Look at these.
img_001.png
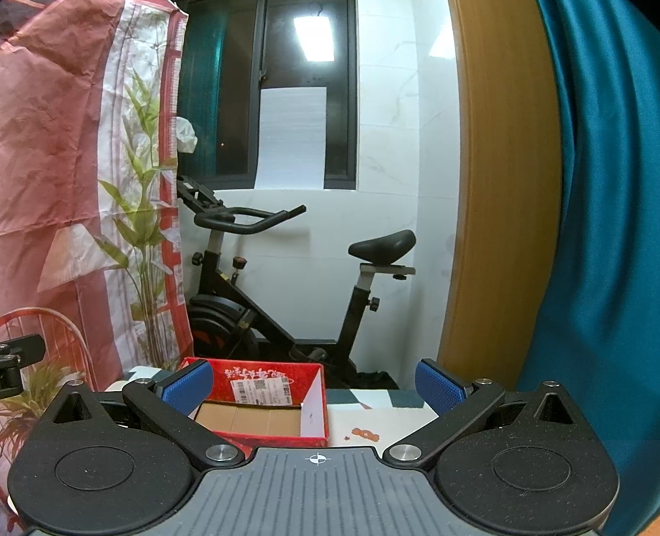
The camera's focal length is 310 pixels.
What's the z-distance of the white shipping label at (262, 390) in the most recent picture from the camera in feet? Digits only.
2.1

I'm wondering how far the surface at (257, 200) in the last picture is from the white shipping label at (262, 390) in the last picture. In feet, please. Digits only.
3.1

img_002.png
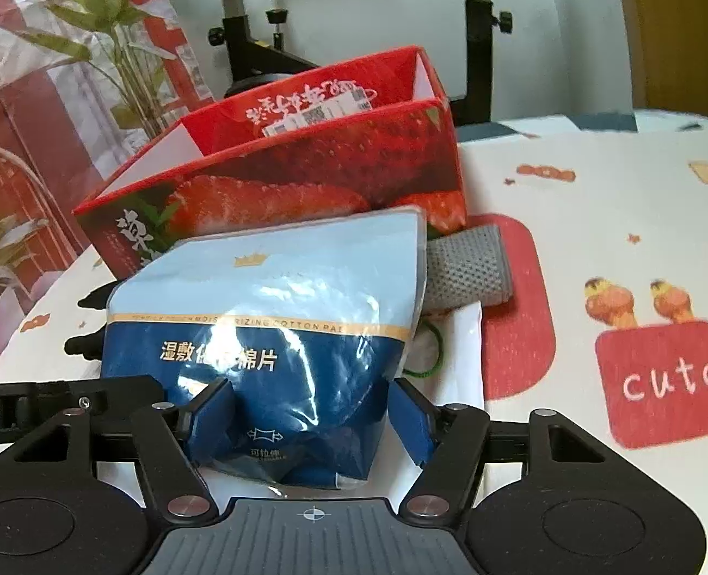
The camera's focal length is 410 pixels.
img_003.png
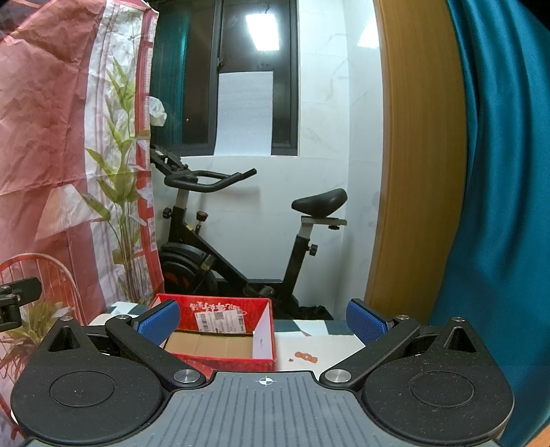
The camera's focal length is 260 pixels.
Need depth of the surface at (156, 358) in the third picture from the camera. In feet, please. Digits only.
0.2

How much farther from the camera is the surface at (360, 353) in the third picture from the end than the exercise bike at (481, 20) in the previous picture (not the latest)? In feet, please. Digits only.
2.6

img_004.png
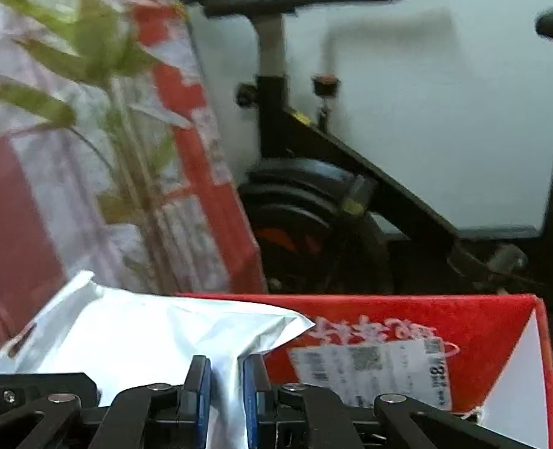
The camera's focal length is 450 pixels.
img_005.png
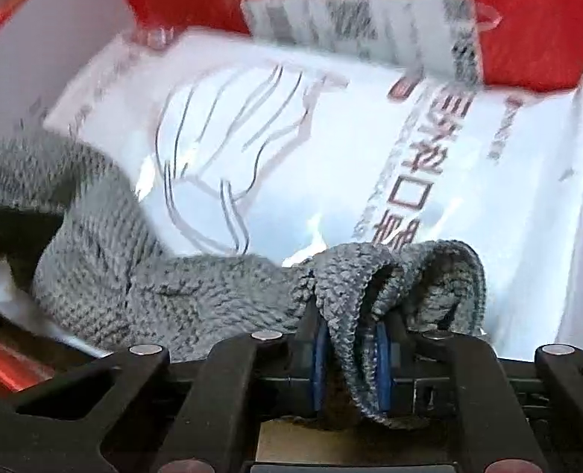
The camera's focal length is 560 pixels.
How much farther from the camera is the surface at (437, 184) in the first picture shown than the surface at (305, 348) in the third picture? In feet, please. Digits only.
1.3

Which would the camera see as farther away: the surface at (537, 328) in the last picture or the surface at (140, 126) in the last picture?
surface at (140, 126) in the last picture

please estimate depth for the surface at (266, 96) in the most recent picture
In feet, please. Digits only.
0.8

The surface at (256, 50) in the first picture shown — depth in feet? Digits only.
4.2

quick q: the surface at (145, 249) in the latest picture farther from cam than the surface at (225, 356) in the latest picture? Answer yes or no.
yes

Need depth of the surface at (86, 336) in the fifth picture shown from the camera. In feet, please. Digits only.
0.6

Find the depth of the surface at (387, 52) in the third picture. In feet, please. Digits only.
1.8

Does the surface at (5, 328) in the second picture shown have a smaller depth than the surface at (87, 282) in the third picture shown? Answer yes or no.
yes

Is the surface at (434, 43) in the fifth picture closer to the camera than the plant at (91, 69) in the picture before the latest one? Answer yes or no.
yes

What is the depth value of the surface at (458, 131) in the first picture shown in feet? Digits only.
2.5

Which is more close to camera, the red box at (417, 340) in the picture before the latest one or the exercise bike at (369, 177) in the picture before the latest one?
red box

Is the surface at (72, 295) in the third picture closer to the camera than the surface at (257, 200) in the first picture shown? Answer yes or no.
yes

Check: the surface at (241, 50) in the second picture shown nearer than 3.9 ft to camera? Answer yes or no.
yes

